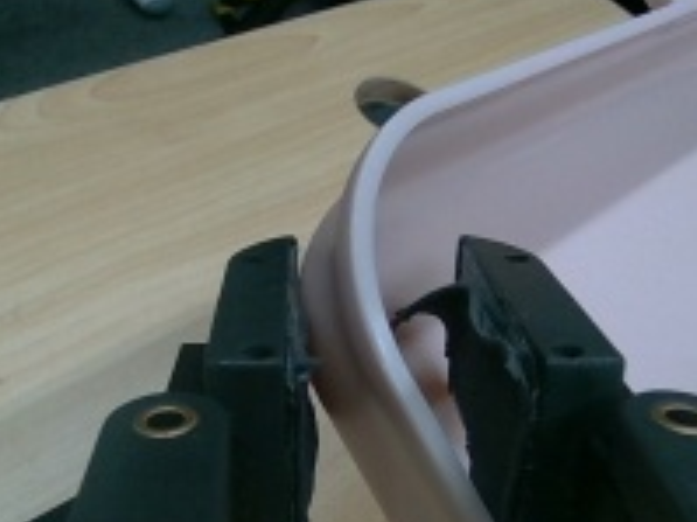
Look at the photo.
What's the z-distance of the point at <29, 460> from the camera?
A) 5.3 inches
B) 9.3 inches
B
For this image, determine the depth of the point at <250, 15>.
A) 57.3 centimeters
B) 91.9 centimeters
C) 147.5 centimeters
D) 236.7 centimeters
C
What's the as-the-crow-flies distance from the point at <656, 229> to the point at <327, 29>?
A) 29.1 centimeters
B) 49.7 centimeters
A
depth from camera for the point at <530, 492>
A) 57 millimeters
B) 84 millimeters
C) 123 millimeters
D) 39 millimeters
B
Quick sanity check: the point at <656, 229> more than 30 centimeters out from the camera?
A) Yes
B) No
B
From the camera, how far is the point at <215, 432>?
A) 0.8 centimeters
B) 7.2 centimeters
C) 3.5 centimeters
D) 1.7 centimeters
B
